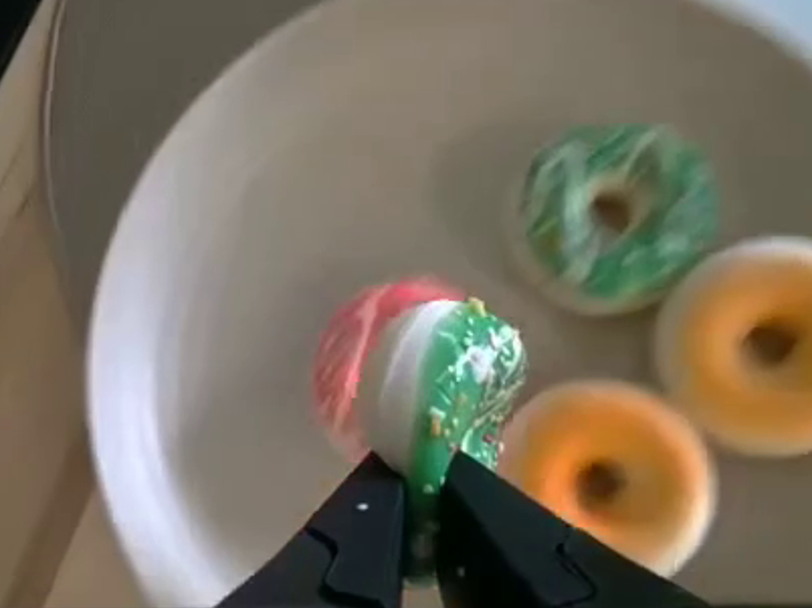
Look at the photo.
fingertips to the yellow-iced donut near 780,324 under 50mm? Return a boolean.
False
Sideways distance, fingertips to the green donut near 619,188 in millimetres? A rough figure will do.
My estimate is 52mm to the right.
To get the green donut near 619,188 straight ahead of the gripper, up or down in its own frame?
In gripper coordinates, the vertical direction toward the green donut near 619,188 is up.
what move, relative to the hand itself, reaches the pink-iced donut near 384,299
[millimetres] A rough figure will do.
About 6mm to the left, 12mm up and 63mm forward.
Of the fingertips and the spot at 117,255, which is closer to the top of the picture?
The spot at 117,255 is closer to the top edge than the fingertips.
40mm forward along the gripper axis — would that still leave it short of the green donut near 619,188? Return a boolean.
True
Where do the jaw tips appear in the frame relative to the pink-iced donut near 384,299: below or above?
In the frame, the jaw tips are below the pink-iced donut near 384,299.
